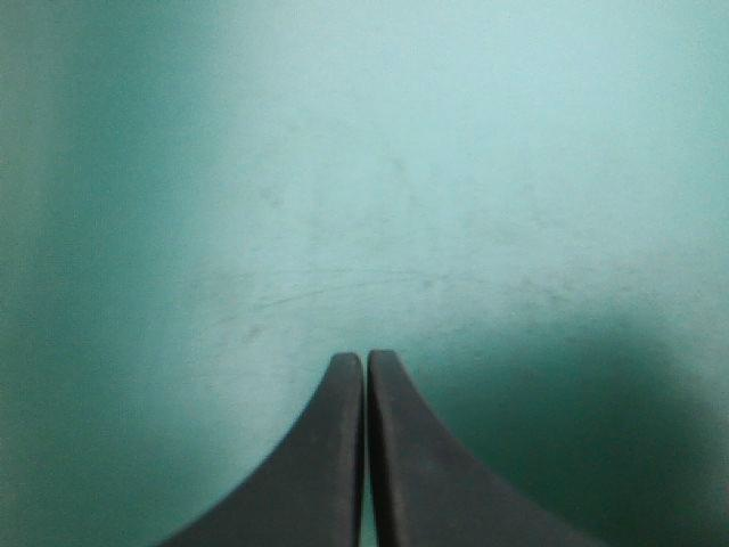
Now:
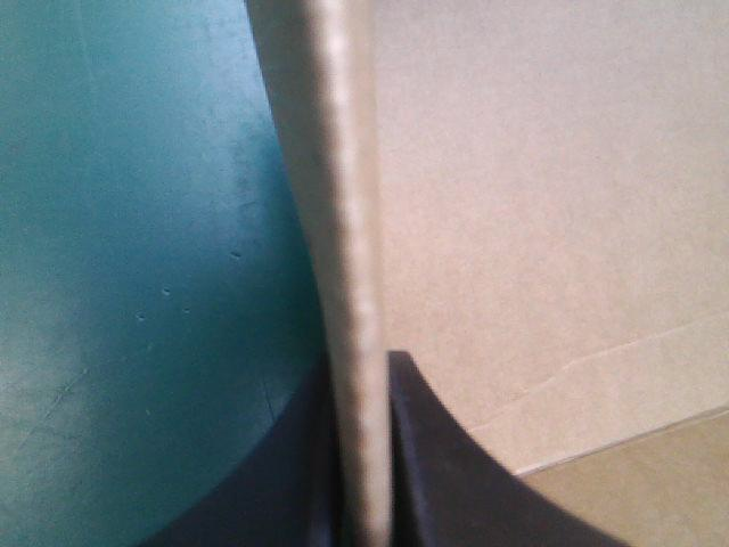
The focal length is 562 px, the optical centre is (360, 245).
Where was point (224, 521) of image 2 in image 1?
on the gripper
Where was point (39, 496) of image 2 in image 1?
out of view
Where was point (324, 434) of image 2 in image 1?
on the gripper
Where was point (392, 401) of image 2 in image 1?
on the gripper
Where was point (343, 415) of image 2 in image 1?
on the gripper
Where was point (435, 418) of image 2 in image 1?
on the gripper
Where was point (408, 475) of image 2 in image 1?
on the gripper
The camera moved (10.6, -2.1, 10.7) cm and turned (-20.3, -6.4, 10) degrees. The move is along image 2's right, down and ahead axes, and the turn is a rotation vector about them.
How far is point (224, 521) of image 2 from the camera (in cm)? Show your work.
Match in image 1: it moves with the camera, so can't triangulate
Estimated depth ≈ 6.3 cm
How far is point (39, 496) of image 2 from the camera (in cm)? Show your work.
Match in image 1: out of view, so can't triangulate
Estimated depth ≈ 21.3 cm
